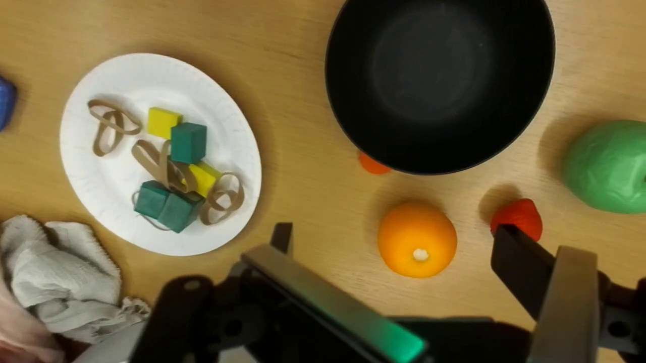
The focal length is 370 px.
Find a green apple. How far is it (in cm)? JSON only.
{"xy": [608, 166], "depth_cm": 30.1}
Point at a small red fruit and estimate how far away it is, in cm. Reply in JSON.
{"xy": [522, 214], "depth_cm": 35.4}
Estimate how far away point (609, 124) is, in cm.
31.9
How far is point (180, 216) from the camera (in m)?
0.411
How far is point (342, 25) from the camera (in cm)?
30.7
